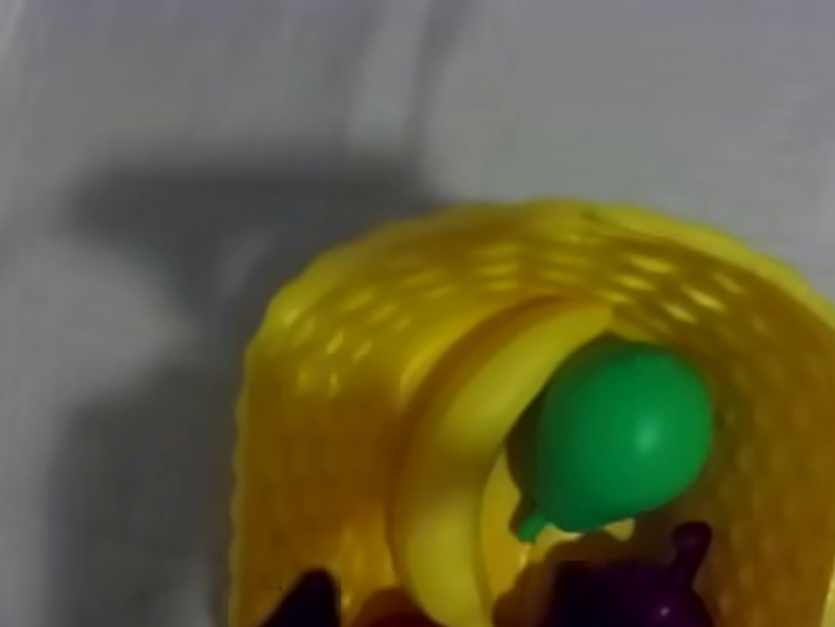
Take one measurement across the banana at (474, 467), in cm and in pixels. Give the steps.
Actual size ~ 13.1 cm
Endpoints: (423, 609), (534, 302)
Size in pixels = sqrt((534 - 423)**2 + (609 - 302)**2) = 326 px
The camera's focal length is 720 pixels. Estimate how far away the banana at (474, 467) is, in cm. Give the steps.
Distance from the camera = focal length * actual size / size in pixels = 720 * 13.1 / 326 = 28.9 cm
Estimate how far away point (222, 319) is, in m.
0.310
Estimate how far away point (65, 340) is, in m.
0.316
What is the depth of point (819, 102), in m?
0.290
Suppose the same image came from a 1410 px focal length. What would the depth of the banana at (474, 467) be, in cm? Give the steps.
Distance from the camera = focal length * actual size / size in pixels = 1410 * 13.1 / 326 = 56.7 cm
